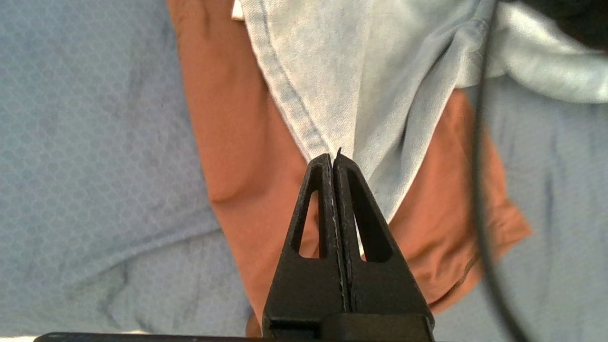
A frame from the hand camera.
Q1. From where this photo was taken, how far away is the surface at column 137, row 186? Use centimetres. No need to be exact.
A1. 22 centimetres

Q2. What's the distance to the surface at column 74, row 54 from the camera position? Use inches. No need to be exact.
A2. 8 inches

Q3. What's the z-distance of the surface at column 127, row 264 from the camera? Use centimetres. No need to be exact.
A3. 23 centimetres

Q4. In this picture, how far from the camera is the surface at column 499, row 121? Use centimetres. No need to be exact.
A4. 28 centimetres

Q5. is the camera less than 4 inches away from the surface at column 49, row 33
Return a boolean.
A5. False

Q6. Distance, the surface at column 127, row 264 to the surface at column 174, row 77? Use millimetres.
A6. 144 millimetres

